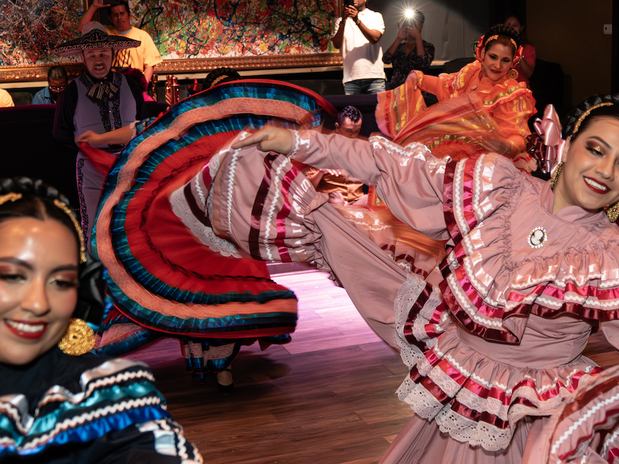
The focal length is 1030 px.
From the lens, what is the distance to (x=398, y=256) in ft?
9.79

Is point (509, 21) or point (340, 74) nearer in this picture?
point (509, 21)

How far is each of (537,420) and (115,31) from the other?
6.03 meters

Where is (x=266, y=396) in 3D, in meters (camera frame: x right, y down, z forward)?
(-0.20, 0.78, 4.91)

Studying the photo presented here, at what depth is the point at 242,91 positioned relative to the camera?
12.4ft

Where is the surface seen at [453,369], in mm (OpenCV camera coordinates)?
(370, 354, 2604)

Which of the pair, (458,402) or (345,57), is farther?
(345,57)

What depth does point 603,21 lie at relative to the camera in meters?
11.8

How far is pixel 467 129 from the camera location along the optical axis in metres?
4.32

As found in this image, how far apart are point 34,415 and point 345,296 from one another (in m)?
5.30

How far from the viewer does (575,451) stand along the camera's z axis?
6.39 feet

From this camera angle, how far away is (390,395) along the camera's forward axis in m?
4.83

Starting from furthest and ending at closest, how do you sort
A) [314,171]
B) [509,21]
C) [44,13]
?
[44,13], [509,21], [314,171]

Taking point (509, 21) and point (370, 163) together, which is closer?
point (370, 163)

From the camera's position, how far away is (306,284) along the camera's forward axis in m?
7.21

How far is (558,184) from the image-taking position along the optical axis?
8.64 ft

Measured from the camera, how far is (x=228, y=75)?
27.2ft

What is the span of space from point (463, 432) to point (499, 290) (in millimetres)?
376

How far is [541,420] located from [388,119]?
264 centimetres

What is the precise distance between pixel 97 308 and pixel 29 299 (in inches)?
6.5

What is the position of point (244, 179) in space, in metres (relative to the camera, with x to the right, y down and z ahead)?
(-0.18, -0.14, 2.91)

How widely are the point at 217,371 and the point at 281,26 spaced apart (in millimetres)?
8589

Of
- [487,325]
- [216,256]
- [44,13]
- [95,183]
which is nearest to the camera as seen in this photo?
[487,325]
